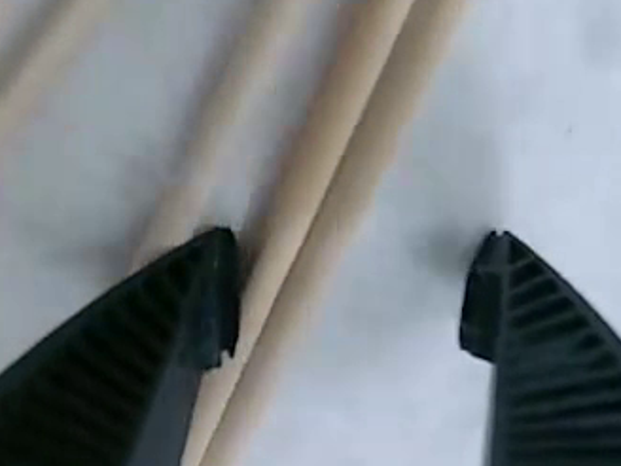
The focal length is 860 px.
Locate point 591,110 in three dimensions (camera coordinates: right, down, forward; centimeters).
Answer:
(4.5, -2.0, 13.8)

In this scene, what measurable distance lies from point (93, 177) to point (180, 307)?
31mm

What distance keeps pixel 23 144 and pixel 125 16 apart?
0.085ft

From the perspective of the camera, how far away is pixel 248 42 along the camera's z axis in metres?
0.127

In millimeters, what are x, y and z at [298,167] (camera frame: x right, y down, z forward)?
(-2, -10, 136)

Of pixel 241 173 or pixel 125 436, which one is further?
pixel 241 173

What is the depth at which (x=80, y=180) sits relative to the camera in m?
0.134

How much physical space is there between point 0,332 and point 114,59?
0.166 feet

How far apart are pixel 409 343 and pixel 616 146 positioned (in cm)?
4.8

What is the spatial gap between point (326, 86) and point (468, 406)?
0.213 ft

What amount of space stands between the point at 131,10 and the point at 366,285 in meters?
0.060

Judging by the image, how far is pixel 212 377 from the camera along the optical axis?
0.148 metres

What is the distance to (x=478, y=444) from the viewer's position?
16.2 cm

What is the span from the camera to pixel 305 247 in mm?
143

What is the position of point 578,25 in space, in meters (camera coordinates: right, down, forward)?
(0.041, -0.032, 0.132)

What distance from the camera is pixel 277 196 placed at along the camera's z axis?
0.454 feet

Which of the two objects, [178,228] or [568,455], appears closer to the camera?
[568,455]

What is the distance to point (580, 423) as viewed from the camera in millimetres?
96

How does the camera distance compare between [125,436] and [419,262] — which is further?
[419,262]

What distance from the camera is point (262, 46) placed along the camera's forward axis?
0.127 m

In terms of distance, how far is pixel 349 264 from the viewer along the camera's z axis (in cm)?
14.5
